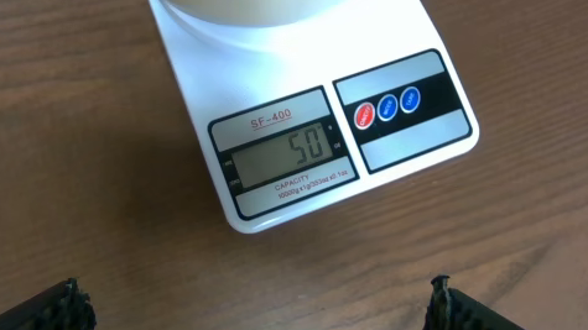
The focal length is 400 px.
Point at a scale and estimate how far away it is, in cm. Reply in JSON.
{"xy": [326, 100], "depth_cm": 22.1}
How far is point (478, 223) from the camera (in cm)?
22.9
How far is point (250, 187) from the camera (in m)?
0.211
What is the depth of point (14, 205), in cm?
21.6
